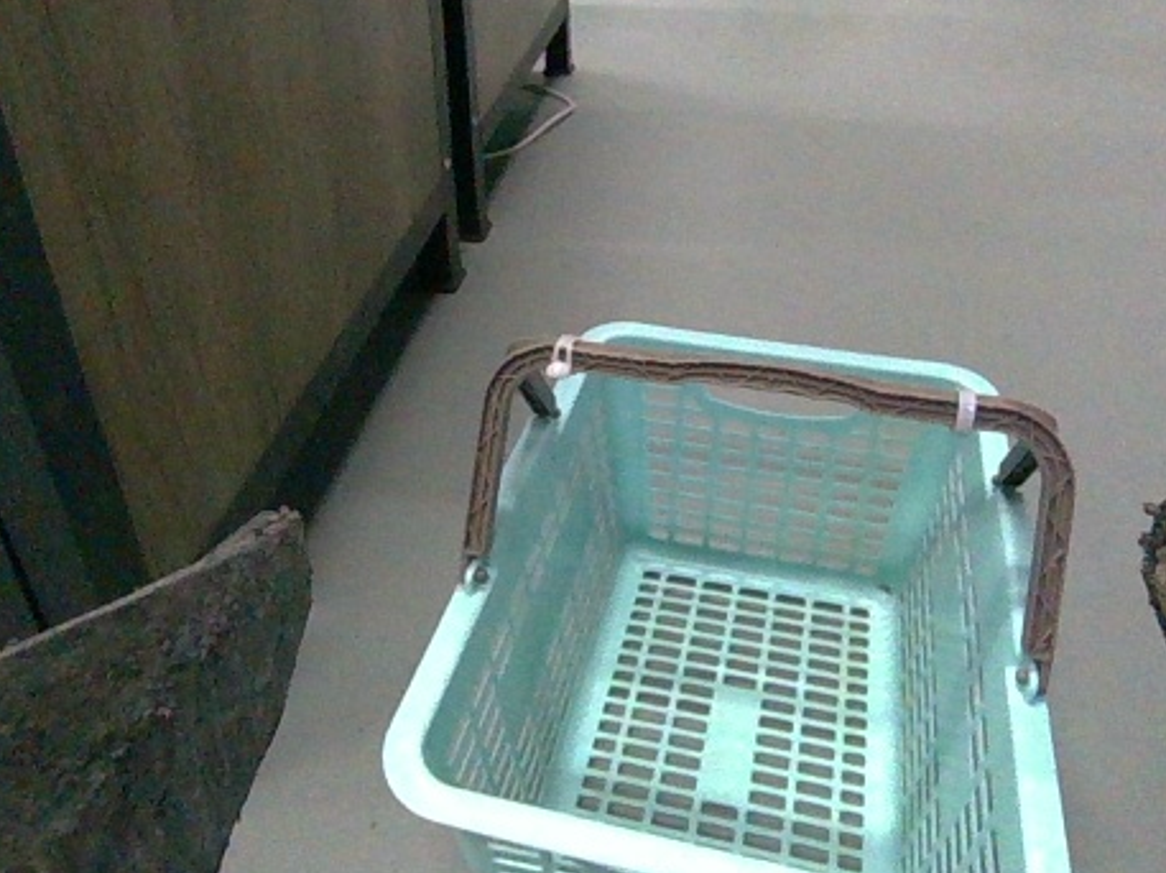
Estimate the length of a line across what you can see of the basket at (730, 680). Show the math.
True size ≈ 28.9 cm
Edge pixels: (443, 622), (1055, 625)
Apparent size = √((1055 − 443)² + (625 − 622)²) = 612 px
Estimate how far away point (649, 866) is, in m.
0.400
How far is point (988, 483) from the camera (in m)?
0.591
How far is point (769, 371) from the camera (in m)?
0.482
